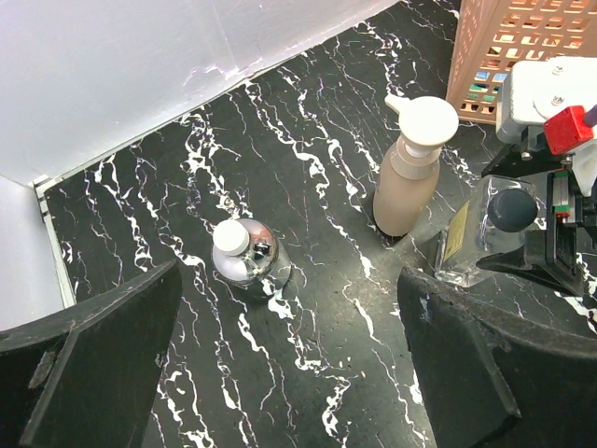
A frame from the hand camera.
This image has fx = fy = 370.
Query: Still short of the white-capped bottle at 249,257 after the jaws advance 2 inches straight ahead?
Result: yes
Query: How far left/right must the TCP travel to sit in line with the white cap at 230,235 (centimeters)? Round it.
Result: left 6 centimeters
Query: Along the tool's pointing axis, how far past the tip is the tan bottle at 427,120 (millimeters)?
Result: 183 millimeters
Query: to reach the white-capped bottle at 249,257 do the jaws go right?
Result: no
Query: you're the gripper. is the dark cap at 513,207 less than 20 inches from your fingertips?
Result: yes
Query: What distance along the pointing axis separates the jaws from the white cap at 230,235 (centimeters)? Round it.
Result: 13 centimeters
